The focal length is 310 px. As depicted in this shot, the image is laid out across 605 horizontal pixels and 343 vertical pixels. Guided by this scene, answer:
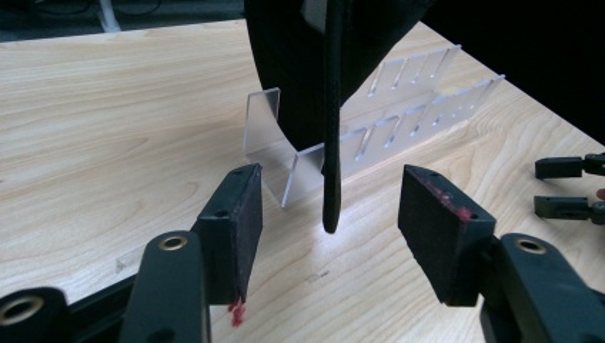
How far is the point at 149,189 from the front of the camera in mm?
239

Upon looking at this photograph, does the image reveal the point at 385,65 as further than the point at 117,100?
Yes

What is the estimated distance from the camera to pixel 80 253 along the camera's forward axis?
19.9 cm

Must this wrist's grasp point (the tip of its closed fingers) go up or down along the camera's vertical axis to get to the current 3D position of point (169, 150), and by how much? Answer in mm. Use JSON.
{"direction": "up", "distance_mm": 26}

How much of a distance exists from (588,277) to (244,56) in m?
0.42

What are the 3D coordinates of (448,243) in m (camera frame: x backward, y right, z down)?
(-0.076, 0.036, 0.018)

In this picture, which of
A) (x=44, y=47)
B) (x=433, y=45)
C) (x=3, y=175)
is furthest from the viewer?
(x=433, y=45)

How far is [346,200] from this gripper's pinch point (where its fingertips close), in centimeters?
16.4

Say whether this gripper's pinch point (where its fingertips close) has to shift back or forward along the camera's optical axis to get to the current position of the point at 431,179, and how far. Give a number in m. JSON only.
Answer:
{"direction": "back", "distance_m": 0.023}

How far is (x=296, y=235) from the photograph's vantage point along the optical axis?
242 millimetres

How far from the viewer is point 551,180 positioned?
1.169 ft

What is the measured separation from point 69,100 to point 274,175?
19.7 centimetres

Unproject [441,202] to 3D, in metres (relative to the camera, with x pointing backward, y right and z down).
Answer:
(-0.079, 0.035, 0.008)

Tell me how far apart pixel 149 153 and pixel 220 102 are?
93 millimetres

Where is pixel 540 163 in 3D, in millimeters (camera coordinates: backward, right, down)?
(-342, 264, -9)

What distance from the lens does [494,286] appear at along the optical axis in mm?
67

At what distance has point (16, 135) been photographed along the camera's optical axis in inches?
9.58

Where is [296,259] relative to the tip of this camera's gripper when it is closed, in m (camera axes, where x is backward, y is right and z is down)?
(-0.116, -0.014, 0.057)

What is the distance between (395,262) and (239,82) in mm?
246

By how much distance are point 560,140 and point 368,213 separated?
0.33m

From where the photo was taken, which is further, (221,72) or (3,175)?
(221,72)

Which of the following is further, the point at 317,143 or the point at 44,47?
the point at 44,47

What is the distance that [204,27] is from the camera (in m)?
0.40

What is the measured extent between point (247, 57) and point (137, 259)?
268 mm

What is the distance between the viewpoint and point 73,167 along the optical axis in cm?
23.6

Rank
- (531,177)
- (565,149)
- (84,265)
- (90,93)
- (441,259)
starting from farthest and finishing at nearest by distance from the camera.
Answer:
(565,149), (531,177), (90,93), (84,265), (441,259)

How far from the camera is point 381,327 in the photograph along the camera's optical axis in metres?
0.21
